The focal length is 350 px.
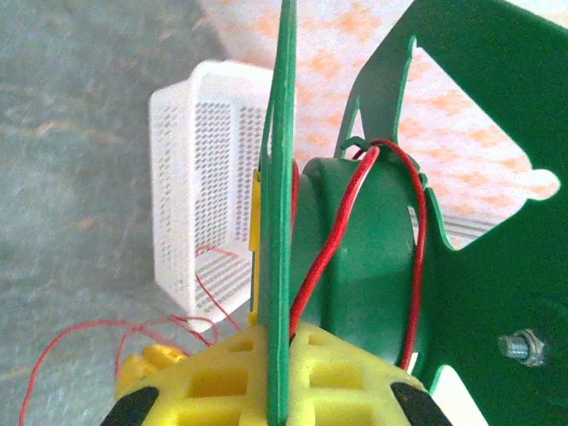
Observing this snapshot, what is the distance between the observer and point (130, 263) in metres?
0.477

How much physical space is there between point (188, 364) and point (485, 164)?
0.689 metres

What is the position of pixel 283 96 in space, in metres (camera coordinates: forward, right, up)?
(0.062, 0.001, 0.021)

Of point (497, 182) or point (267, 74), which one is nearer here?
point (267, 74)

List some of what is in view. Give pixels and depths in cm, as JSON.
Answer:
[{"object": "basket", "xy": [191, 177], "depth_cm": 40.0}]

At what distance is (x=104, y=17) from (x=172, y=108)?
0.379 feet

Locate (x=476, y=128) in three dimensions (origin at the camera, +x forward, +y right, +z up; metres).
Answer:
(0.549, 0.311, 0.136)

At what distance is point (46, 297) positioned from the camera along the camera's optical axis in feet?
1.243

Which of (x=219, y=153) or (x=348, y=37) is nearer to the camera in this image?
(x=348, y=37)

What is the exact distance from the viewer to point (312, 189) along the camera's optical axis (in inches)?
5.25

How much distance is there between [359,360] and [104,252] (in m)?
0.434

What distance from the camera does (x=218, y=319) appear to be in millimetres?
506

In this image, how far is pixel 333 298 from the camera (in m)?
0.115

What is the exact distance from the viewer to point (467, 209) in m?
0.804

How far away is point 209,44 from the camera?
1.729 feet

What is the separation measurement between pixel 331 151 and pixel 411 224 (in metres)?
0.659

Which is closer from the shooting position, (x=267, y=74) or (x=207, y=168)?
(x=267, y=74)

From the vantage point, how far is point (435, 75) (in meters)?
0.484
